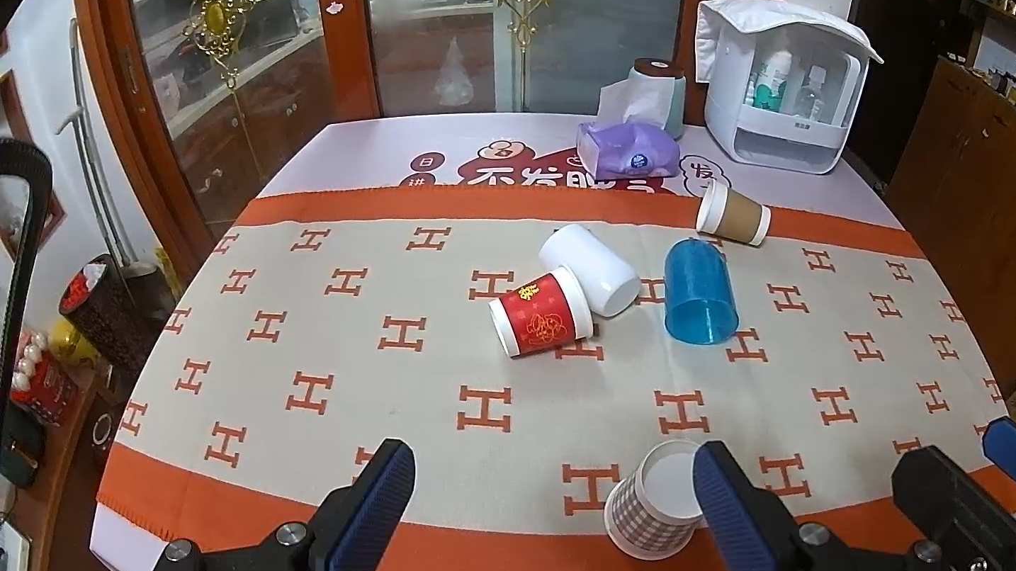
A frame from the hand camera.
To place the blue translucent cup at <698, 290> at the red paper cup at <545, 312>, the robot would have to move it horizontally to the left in the image.
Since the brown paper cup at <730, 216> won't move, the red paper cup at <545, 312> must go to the right in the image to meet it.
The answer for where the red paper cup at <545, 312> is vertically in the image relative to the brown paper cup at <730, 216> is down.
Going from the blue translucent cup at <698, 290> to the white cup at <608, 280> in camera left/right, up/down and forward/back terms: 3.4 inches left, 0.4 inches up and 0.6 inches forward.
